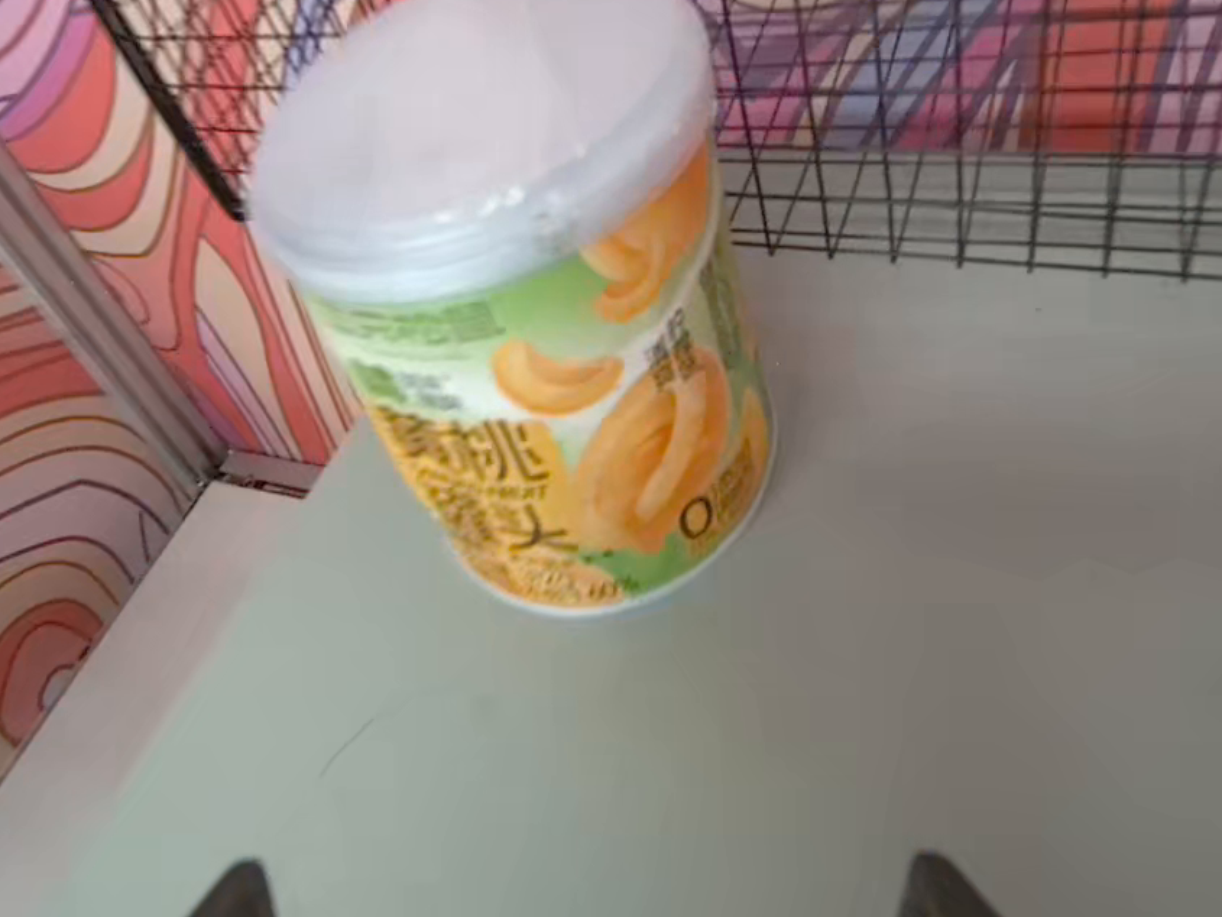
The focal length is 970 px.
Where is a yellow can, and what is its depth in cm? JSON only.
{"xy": [558, 365], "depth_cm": 14.4}
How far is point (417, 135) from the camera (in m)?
0.145
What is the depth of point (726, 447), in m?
0.175
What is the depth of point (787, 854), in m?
0.147
